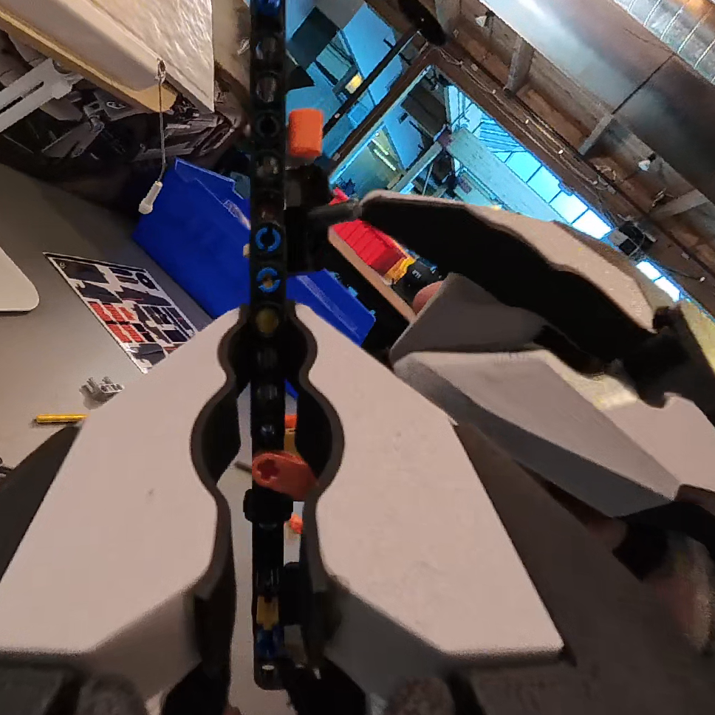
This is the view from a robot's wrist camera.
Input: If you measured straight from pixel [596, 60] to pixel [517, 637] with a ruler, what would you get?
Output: 476.7 cm
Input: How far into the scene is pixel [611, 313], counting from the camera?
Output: 16.9 cm
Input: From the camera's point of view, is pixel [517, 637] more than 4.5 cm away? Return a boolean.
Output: true
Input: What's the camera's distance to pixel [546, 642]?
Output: 6.7 cm
